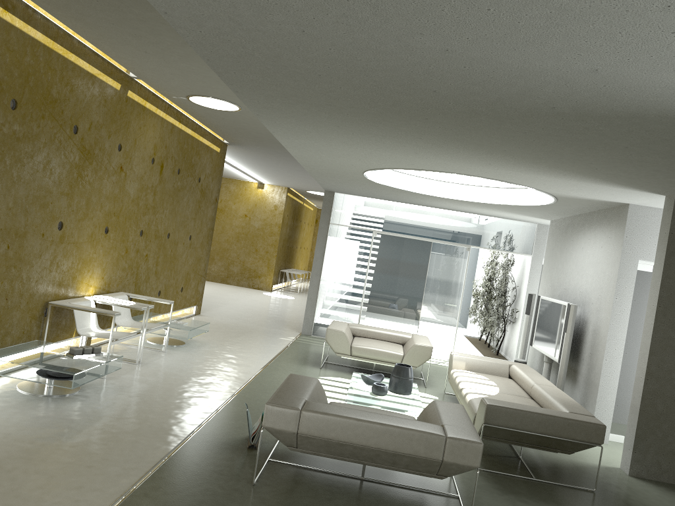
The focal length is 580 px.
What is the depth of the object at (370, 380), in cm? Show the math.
Opposite edges: (361, 378), (384, 378)
True size ≈ 25.5 cm
Size in the image = 384 − 361 = 23 px
Distance from the camera = focal length × true size ÷ size in the image = 580 × 25.5 ÷ 23 = 643.0 cm
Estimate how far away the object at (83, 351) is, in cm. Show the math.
Opposite edges: (67, 352), (101, 352)
True size ≈ 31.6 cm
Size in the image = 101 − 67 = 34 px
Distance from the camera = focal length × true size ÷ size in the image = 580 × 31.6 ÷ 34 = 539.1 cm
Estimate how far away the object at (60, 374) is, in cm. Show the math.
Opposite edges: (45, 372), (73, 377)
True size ≈ 24.2 cm
Size in the image = √((73 − 45)² + (377 − 372)²) = 28 px
Distance from the camera = focal length × true size ÷ size in the image = 580 × 24.2 ÷ 28 = 501.3 cm
